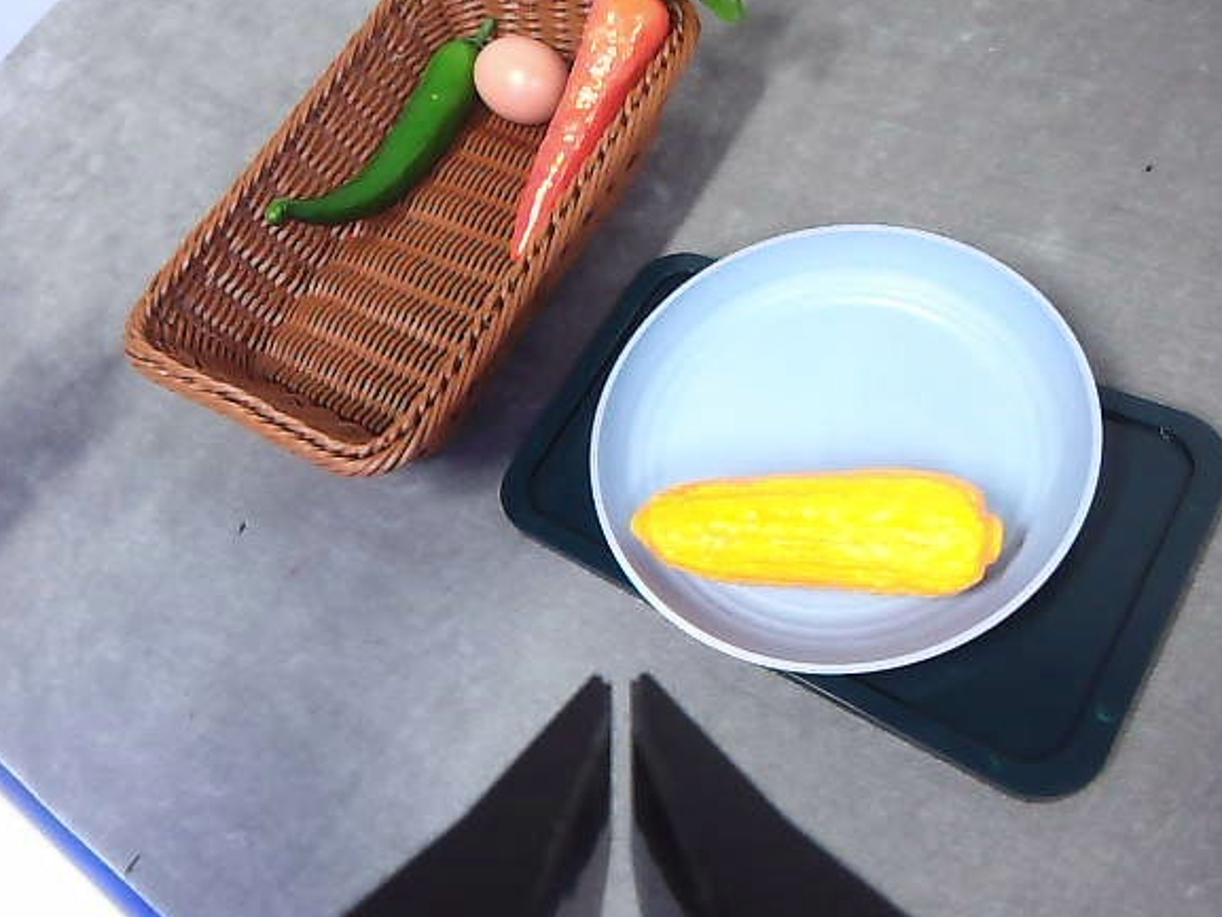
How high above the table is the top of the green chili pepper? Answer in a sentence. Measured up from the table, the highest point of the green chili pepper is at 4cm.
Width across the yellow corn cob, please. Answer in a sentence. For the yellow corn cob, the width is 4cm.
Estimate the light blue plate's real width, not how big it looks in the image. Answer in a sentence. Side to side, the width of the light blue plate is about 20cm.
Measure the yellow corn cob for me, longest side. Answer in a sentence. Physically, the yellow corn cob is about 14cm in length.
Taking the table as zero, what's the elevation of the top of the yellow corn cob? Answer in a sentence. Measured up from the table, the highest point of the yellow corn cob is at 5cm.
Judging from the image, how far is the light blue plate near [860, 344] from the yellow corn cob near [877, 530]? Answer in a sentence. The vector from the light blue plate near [860, 344] to the yellow corn cob near [877, 530] has a length of 11cm.
